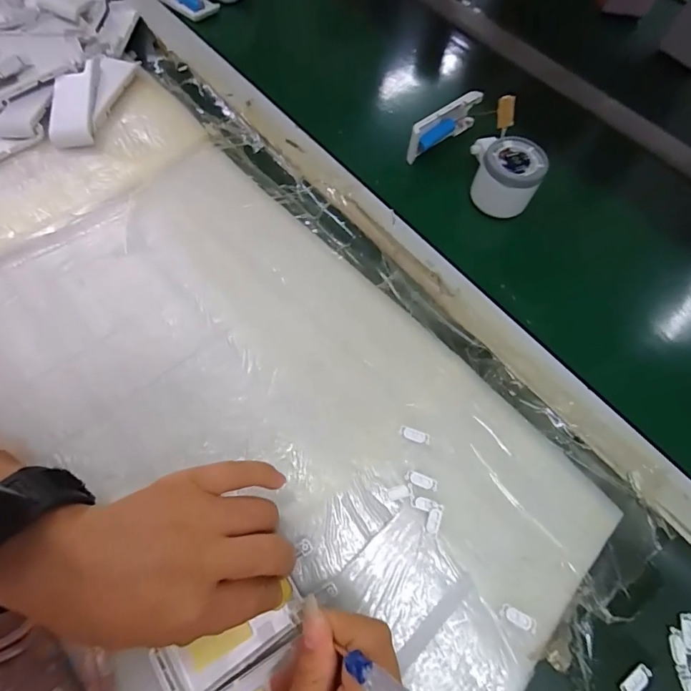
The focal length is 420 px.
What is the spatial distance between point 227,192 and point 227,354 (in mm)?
175

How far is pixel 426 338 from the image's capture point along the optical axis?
1.162 feet

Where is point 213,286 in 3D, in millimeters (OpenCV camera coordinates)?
(-116, -52, 371)

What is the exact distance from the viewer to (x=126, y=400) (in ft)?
1.049

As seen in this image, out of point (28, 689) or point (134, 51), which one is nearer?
point (28, 689)

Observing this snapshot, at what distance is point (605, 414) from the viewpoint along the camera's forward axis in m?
0.338

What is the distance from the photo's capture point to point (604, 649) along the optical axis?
0.903 feet

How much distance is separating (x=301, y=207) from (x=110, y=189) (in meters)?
0.182

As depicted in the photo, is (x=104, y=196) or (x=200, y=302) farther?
(x=104, y=196)

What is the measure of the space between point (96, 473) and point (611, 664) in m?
0.366

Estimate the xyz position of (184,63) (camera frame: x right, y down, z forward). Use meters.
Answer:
(-0.190, -0.332, 0.498)

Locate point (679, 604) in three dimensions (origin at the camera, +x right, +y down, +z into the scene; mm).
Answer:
(225, 175, 286)

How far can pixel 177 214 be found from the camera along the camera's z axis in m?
0.400

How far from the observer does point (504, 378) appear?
344mm

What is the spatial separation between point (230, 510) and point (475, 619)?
171mm

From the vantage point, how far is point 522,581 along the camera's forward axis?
27.7 centimetres

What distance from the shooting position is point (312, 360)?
341mm

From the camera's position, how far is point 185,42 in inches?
20.25

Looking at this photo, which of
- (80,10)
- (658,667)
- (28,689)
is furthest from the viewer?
(80,10)

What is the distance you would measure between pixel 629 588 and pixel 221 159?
1.633 ft

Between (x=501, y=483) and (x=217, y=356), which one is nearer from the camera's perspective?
(x=501, y=483)

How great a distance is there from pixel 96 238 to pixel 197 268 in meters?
0.096

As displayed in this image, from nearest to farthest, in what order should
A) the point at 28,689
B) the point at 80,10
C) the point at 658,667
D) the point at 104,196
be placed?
the point at 28,689
the point at 658,667
the point at 104,196
the point at 80,10
